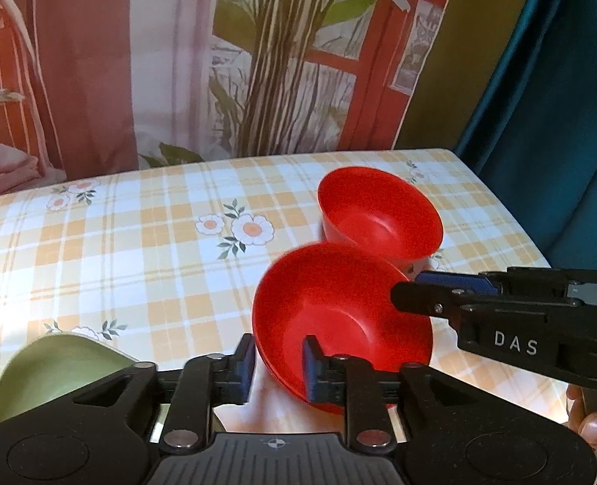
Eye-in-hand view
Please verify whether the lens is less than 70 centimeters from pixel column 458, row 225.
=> yep
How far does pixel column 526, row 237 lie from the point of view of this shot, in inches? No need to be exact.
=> 16 inches
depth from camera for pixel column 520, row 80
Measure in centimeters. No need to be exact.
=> 48 centimeters
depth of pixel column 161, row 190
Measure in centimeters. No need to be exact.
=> 32 centimeters
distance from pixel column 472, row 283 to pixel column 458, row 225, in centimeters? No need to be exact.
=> 23 centimeters
